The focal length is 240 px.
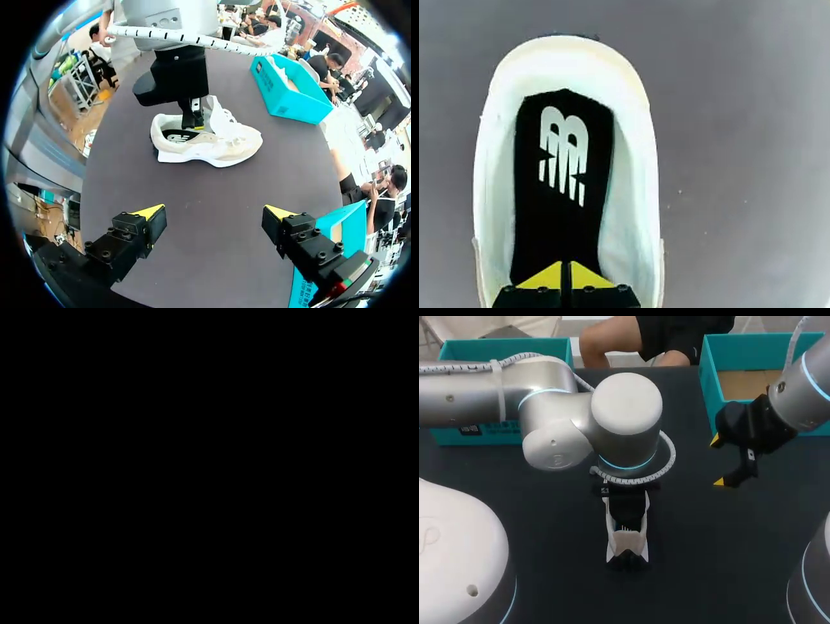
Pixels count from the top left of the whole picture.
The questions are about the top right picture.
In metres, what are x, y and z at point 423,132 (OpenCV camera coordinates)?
(-0.166, -0.022, 0.145)

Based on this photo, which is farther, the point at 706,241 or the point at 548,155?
the point at 706,241

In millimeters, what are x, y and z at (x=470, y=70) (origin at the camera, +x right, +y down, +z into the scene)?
(-117, -71, 151)

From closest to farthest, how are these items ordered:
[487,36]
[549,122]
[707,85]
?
[549,122] < [487,36] < [707,85]

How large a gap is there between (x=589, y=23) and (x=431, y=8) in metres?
0.151

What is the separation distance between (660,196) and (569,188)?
9.4cm

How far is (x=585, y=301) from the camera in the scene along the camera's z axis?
74 mm

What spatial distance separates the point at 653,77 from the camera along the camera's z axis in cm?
18.8

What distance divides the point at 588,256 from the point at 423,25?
0.791ft

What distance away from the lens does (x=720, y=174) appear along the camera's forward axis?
8.43 inches

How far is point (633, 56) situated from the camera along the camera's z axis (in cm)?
18.2

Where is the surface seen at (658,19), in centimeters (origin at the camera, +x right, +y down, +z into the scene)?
(3.6, -11.7, 18.4)

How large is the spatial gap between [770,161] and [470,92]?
0.300m

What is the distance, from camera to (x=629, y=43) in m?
0.180

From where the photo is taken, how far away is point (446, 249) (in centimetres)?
16.0

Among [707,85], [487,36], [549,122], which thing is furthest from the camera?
[707,85]

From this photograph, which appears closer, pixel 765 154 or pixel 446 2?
pixel 446 2

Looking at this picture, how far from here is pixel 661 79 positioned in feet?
0.622

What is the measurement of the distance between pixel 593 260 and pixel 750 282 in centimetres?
24.6

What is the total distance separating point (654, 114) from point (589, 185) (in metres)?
0.088

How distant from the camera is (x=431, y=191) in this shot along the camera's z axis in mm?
152

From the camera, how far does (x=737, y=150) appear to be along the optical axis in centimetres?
21.6

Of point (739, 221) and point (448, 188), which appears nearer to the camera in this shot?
point (448, 188)
